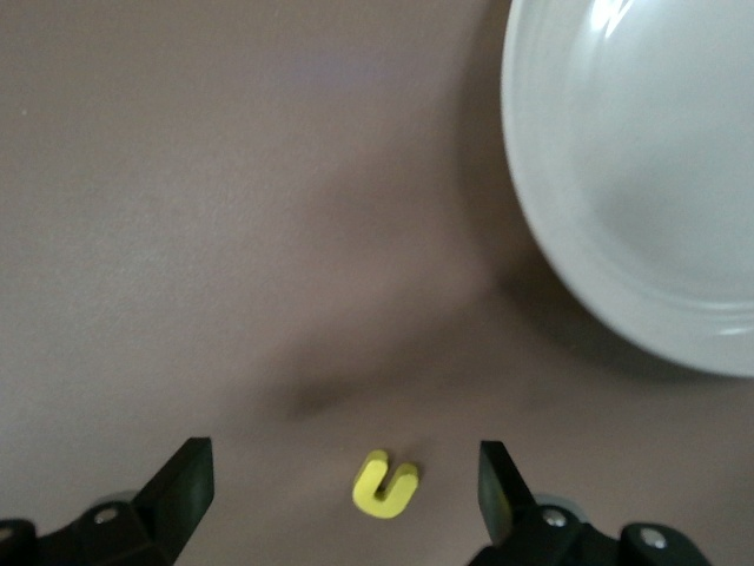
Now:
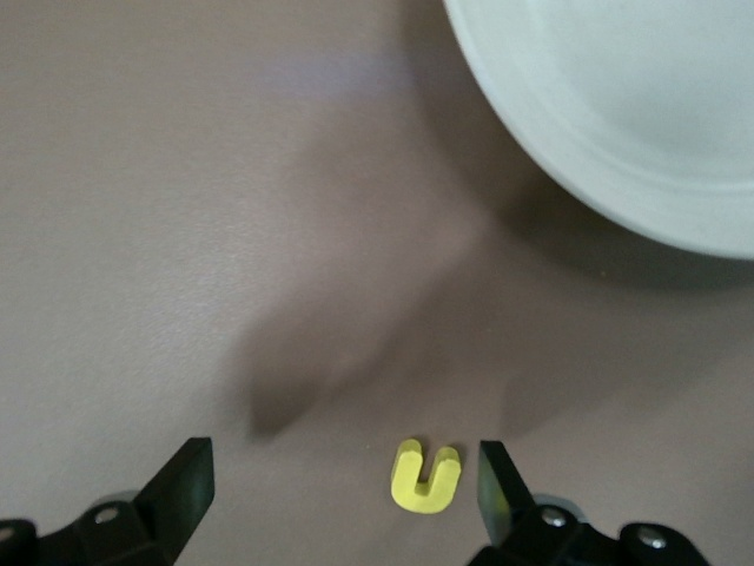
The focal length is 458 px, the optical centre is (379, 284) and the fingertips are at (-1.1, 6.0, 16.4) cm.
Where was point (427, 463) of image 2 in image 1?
[389, 474]
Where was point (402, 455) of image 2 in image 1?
[369, 463]
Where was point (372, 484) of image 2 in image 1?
[338, 486]
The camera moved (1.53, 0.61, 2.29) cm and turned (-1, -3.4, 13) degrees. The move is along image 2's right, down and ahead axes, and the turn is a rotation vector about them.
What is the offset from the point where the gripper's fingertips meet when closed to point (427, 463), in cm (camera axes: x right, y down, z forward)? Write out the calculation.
In image 1: (389, 474)
Lens distortion: small
With the camera's turn undone = (389, 474) rotated by (1, 3.4, -13) degrees = (457, 456)
Parallax in x = 457 - 427 = 30 px
Pixels from centre = 457 - 379 = 78 px
Depth = (focal length * move right - pixels from centre * move ahead) / parallax = (458 * 1.53 - 78 * 2.29) / 30 = (700.74 - 178.62) / 30 = 522.12 / 30 = 17.4 cm
Right of the camera = (x - centre x) * depth / focal length = (427 - 379) * 17.4 / 458 = 1.8 cm
Down from the camera = (y - centre y) * depth / focal length = (463 - 284) * 17.4 / 458 = 6.8 cm
Offset = (right, down, depth) - fingertips = (1.8, 6.8, 17.4) - (-1.1, 6.0, 16.4) = (2.9, 0.8, 1.0) cm
Is that point where the fingertips would close? maybe
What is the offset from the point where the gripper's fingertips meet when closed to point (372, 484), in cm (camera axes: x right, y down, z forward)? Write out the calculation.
In image 1: (338, 486)
Lens distortion: small
With the camera's turn undone = (338, 486) rotated by (1, 3.4, -13) degrees = (410, 477)
Parallax in x = 410 - 372 = 38 px
Pixels from centre = 410 - 379 = 31 px
Depth = (focal length * move right - pixels from centre * move ahead) / parallax = (458 * 1.53 - 31 * 2.29) / 38 = (700.74 - 70.99) / 38 = 629.75 / 38 = 16.6 cm
Right of the camera = (x - centre x) * depth / focal length = (372 - 379) * 16.6 / 458 = -0.3 cm
Down from the camera = (y - centre y) * depth / focal length = (484 - 284) * 16.6 / 458 = 7.2 cm
Offset = (right, down, depth) - fingertips = (-0.3, 7.2, 16.6) - (-1.1, 6.0, 16.4) = (0.8, 1.2, 0.2) cm
Is that point where the fingertips would close? maybe
